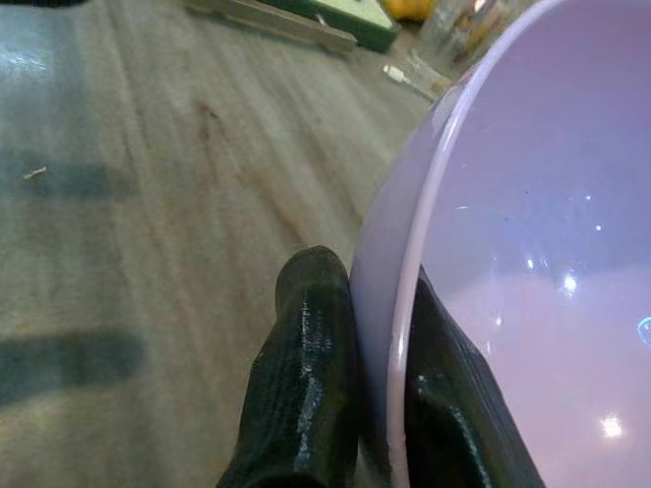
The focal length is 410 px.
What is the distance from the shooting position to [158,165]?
0.177m

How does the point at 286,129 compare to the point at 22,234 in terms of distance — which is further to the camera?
the point at 286,129

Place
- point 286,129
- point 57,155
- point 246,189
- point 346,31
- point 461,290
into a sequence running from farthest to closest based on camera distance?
point 346,31 > point 286,129 > point 246,189 > point 57,155 > point 461,290

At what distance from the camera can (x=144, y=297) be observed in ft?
0.461

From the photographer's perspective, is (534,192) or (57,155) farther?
(57,155)

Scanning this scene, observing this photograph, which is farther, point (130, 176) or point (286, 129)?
point (286, 129)

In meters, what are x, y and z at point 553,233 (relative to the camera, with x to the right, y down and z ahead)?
(0.078, -0.001, 0.140)

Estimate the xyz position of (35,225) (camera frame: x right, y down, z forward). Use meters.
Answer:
(-0.098, -0.004, 0.138)

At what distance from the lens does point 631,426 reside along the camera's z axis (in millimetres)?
137

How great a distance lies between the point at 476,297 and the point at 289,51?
232 mm

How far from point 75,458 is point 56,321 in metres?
0.040

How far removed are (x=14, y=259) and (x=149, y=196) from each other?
51 millimetres

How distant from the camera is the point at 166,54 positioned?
0.225 meters

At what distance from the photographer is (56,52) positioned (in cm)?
18.8

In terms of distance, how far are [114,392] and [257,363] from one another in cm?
7.9

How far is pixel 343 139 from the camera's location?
0.257 meters

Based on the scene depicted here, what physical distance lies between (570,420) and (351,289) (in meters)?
0.109

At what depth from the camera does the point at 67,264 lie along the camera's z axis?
0.135m

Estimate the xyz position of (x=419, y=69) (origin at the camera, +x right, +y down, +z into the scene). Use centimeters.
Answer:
(8.7, -15.4, 38.0)

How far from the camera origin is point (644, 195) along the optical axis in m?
0.135

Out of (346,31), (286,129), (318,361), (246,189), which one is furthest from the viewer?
(346,31)

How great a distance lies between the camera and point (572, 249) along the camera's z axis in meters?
0.143

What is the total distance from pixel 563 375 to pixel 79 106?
0.216 m
